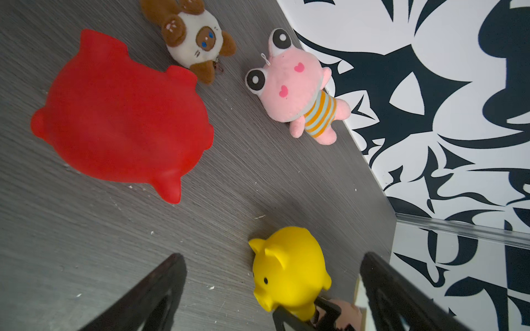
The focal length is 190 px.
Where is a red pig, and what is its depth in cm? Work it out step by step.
Location: (123, 115)
Opposite edges: (101, 179), (149, 68)
Size in the image = sqrt((149 - 101)^2 + (179 - 68)^2) = 121 px
Physical size: about 8.7 cm
Depth = focal length * physical size / size in the image = 190 * 8.7 / 121 = 13.7 cm
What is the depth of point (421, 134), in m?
0.499
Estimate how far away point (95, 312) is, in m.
0.184
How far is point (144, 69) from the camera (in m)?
0.143
